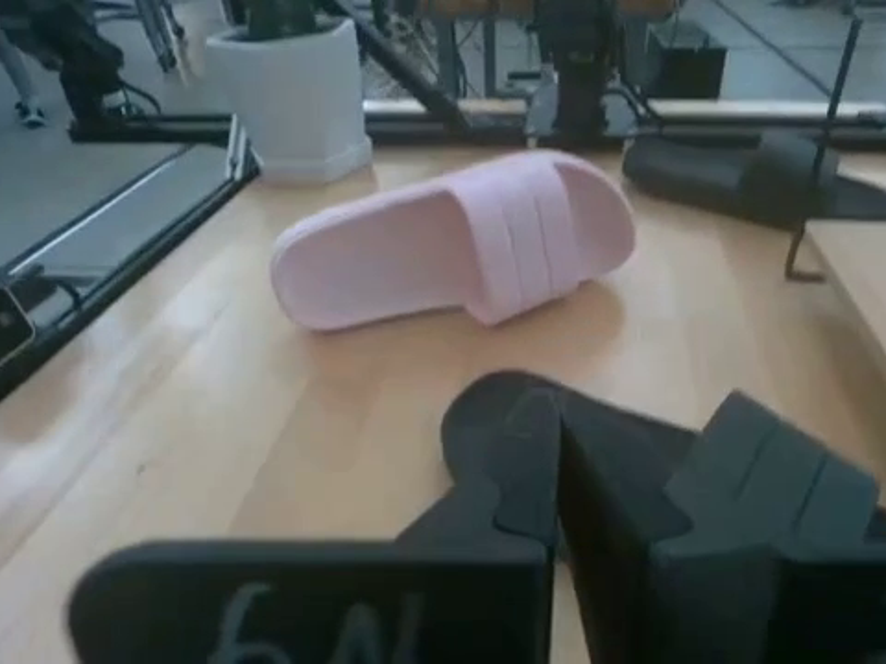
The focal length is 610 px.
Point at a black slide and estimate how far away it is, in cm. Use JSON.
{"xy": [742, 183], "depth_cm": 51.8}
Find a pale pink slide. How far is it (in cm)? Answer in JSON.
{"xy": [484, 240], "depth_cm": 36.9}
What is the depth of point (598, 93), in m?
0.652
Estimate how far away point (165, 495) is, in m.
0.303
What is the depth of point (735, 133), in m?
0.660
